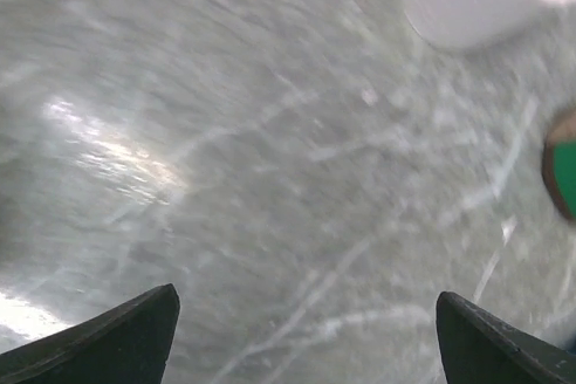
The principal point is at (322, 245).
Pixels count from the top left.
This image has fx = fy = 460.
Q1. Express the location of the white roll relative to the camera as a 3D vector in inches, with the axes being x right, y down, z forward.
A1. 3.9, -6.6, 12.4

